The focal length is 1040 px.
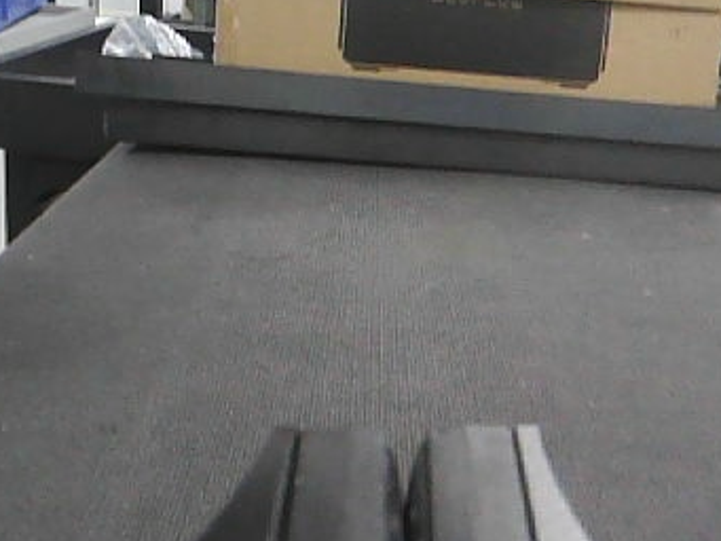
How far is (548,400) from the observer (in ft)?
1.72

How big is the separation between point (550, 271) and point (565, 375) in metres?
0.16

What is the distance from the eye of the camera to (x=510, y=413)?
510mm

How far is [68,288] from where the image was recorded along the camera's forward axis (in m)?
0.62

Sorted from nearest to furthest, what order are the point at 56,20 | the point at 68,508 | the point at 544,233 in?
the point at 68,508 < the point at 544,233 < the point at 56,20

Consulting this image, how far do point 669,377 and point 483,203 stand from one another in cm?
30.2

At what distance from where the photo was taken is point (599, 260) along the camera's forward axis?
72.6 centimetres

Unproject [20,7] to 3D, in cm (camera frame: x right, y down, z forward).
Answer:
(-49.4, -38.3, 151.3)

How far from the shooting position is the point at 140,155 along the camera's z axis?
0.91 meters

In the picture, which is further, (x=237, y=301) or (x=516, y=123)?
(x=516, y=123)

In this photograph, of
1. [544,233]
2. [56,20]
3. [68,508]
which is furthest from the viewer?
[56,20]

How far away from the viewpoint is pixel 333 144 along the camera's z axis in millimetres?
911

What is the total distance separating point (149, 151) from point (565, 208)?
368 millimetres

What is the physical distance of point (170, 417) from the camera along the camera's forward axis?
48.3cm

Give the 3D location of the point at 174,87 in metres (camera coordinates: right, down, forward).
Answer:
(-0.159, -0.157, 0.891)

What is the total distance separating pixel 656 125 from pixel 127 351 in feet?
1.78

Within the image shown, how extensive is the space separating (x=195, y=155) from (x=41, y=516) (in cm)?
54.5

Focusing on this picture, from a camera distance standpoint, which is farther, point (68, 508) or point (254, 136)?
point (254, 136)

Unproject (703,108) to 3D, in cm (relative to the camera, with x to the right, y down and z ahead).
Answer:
(29.6, -14.0, 89.3)

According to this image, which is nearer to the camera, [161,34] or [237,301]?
[237,301]

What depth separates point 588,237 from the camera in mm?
776

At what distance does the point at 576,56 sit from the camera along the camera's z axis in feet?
2.96

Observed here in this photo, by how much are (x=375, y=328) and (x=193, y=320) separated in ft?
0.33
